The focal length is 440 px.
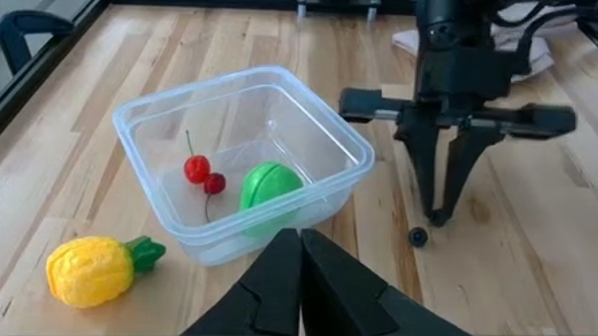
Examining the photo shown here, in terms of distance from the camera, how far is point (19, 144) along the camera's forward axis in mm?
420

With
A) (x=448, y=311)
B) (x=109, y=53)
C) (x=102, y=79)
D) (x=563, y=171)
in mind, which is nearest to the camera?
(x=448, y=311)

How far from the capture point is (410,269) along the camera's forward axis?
340 millimetres

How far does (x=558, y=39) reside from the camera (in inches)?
25.60

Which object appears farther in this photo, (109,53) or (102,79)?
(109,53)

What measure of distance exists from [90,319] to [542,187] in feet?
1.309

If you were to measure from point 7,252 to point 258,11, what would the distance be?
503 mm

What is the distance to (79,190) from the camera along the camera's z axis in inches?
14.95

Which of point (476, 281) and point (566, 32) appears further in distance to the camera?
point (566, 32)

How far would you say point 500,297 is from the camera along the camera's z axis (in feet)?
1.070

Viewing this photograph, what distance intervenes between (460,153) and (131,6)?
0.575 m

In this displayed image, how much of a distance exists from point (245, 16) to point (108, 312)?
504 millimetres

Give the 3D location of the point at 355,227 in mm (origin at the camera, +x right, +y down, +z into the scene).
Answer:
(46, 50, 368)

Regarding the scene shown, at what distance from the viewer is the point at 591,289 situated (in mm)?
336

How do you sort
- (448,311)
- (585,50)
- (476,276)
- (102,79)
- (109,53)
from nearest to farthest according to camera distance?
1. (448,311)
2. (476,276)
3. (102,79)
4. (109,53)
5. (585,50)

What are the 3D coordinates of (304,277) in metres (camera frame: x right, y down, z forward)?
(0.001, 0.021, 0.085)

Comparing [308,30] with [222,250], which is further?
[308,30]

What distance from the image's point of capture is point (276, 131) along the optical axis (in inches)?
17.80

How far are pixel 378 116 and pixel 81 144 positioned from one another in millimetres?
293

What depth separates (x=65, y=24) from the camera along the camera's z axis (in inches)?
22.20

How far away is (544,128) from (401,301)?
34.2 cm

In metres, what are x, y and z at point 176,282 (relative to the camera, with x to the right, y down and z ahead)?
(-0.091, 0.085, 0.316)

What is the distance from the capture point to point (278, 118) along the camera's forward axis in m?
0.451
